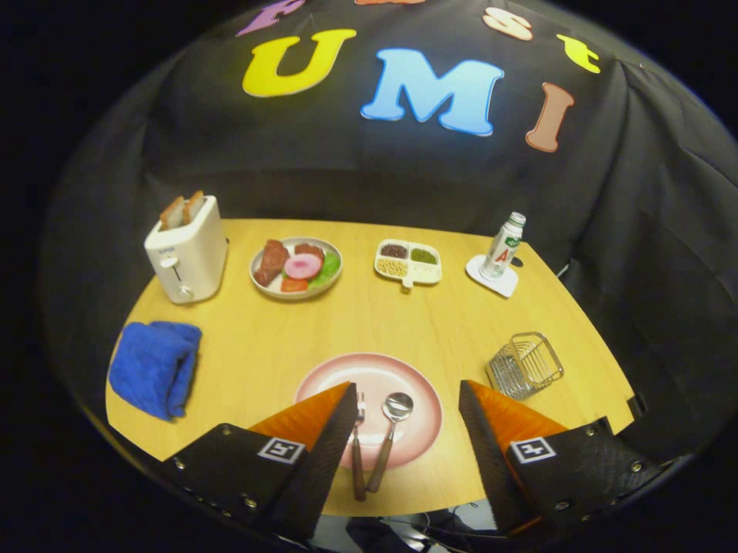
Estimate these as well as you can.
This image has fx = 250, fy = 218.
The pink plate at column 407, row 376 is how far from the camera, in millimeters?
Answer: 343
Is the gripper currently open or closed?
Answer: The gripper is open.
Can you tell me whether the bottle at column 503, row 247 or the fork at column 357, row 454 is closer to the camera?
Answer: fork
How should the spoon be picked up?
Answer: Grasp it gently by the handle.
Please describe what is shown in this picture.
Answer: An orange and black gripper is positioned over a wooden table holding a toaster with bread, a blue cloth, plates of food, a fork and spoon on a pink plate, a bottle and a wire basket, with colourful letters on a black backdrop behind.
